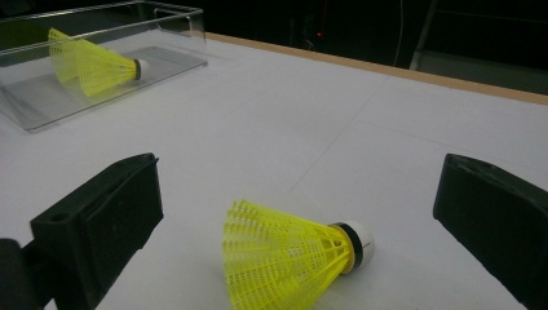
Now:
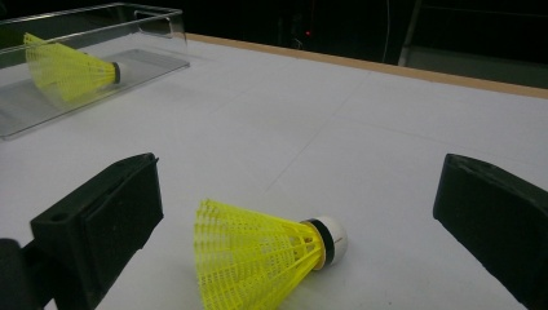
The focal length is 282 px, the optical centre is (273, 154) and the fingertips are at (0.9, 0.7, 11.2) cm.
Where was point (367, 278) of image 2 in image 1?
[393, 283]
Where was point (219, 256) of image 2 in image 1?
[247, 256]
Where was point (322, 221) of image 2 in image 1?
[350, 225]
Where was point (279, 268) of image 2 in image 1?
[308, 270]
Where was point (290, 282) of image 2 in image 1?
[321, 285]
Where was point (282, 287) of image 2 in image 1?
[311, 289]
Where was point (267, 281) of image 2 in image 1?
[296, 283]
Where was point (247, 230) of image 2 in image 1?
[278, 231]
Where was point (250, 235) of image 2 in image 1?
[280, 237]
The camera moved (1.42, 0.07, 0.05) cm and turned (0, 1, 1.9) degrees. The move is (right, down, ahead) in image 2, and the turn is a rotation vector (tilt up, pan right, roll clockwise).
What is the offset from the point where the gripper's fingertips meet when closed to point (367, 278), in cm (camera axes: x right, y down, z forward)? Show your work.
In image 1: (393, 283)
Lens distortion: small
Corrected for the turn = (393, 283) rotated by (0, -1, -1.9) degrees = (391, 278)
Disparity in x = 391 − 367 = 24 px
Pixels from centre = 391 − 273 = 118 px
Depth = (focal length × move right − pixels from centre × move ahead) ÷ disparity = (282 × 1.42 − 118 × 0.05) ÷ 24 = (400.44 − 5.9) ÷ 24 = 394.54 ÷ 24 = 16.4 cm
Right of the camera = (x − centre x) × depth ÷ focal length = (367 − 273) × 16.4 ÷ 282 = 5.5 cm
Down from the camera = (y − centre y) × depth ÷ focal length = (278 − 154) × 16.4 ÷ 282 = 7.2 cm
Offset = (right, down, depth) − fingertips = (5.5, 7.2, 16.4) − (0.9, 0.7, 11.2) = (4.6, 6.5, 5.2) cm
Is that point where the fingertips would close? no
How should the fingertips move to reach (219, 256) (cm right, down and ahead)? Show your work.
In image 1: (247, 256)
Lens distortion: small
Corrected for the turn = (247, 256) rotated by (0, -1, -1.9) degrees = (245, 257)
Disparity in x = 245 − 219 = 26 px
Pixels from centre = 245 − 273 = -28 px
Depth = (focal length × move right − pixels from centre × move ahead) ÷ disparity = (282 × 1.42 − (-28) × 0.05) ÷ 26 = (400.44 − (-1.4)) ÷ 26 = 401.84 ÷ 26 = 15.5 cm
Right of the camera = (x − centre x) × depth ÷ focal length = (219 − 273) × 15.5 ÷ 282 = -3.0 cm
Down from the camera = (y − centre y) × depth ÷ focal length = (256 − 154) × 15.5 ÷ 282 = 5.6 cm
Offset = (right, down, depth) − fingertips = (-3.0, 5.6, 15.5) − (0.9, 0.7, 11.2) = (-3.9, 4.9, 4.3) cm
Is that point where the fingertips would close? no
